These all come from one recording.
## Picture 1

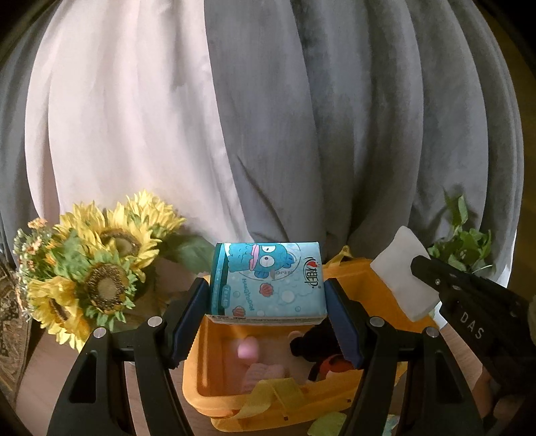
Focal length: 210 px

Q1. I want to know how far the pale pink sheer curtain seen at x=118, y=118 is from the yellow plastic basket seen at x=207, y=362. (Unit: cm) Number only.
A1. 37.3

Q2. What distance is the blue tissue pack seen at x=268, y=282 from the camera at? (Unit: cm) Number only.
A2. 11.3

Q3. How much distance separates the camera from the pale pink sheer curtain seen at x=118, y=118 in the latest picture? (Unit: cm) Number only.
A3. 23.5

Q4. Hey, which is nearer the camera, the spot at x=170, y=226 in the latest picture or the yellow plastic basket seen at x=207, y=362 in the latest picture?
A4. yellow plastic basket seen at x=207, y=362 in the latest picture

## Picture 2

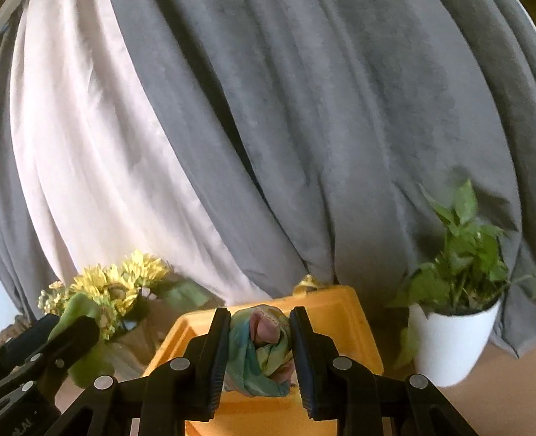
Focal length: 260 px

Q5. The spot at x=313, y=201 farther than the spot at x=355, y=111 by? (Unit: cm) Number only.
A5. 10.7

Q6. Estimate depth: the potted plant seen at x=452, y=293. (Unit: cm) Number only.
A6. 25.3

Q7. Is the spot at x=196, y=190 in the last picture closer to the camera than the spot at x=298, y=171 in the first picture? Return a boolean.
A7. false

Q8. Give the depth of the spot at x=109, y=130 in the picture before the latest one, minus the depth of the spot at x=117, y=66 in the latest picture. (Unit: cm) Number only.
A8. -17.4

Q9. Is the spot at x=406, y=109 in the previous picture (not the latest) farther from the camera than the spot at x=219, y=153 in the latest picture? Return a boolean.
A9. false

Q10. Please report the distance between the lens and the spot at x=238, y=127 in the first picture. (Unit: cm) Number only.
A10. 30.2

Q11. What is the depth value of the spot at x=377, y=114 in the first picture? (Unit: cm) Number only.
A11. 27.5

